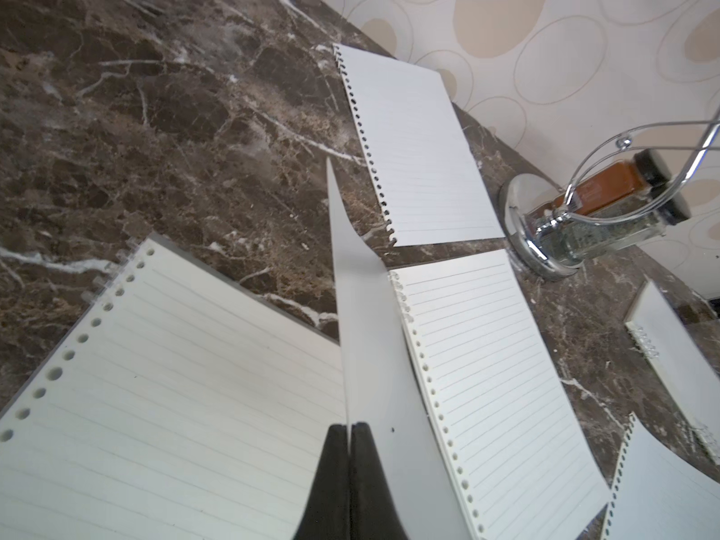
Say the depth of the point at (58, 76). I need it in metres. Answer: around 0.205 metres
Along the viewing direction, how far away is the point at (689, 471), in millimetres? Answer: around 402 millimetres
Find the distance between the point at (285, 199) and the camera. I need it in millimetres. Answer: around 258 millimetres
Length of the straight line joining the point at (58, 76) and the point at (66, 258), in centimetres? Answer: around 13.4 centimetres
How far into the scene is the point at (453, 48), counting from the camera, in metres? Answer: around 0.435 metres
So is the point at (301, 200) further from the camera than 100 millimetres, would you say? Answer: yes
